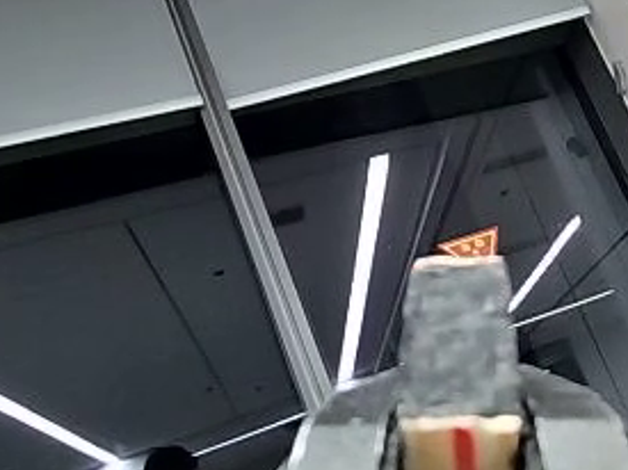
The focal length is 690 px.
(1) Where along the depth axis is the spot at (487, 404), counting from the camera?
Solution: roughly 7.3 cm
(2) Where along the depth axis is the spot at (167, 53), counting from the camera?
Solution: roughly 184.2 cm
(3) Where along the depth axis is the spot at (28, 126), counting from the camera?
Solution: roughly 177.8 cm
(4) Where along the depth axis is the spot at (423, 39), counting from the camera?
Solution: roughly 186.7 cm
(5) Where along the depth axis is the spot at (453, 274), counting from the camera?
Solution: roughly 10.3 cm
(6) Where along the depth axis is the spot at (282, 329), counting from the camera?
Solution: roughly 167.2 cm
